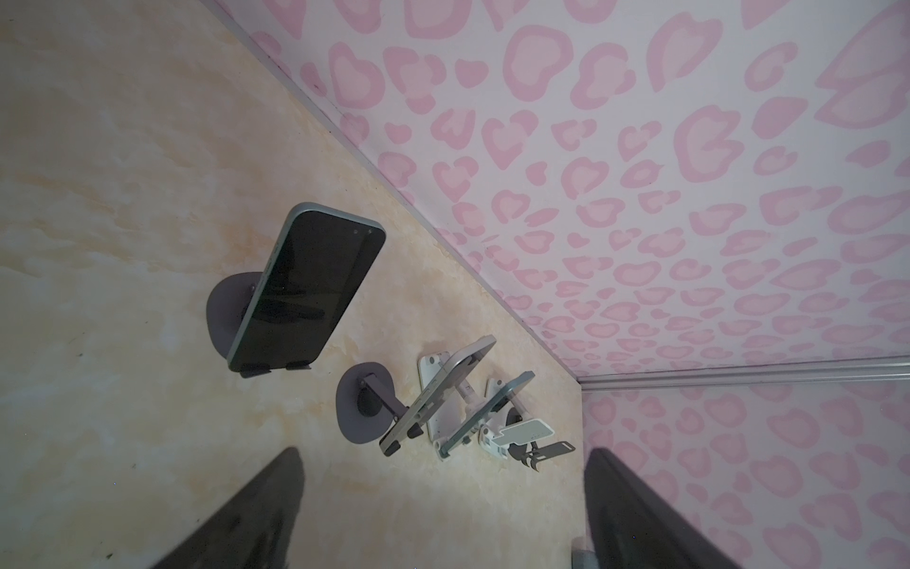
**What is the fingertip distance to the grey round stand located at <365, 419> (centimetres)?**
30.2 centimeters

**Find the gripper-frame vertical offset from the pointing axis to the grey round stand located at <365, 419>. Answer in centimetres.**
down 20.8 centimeters

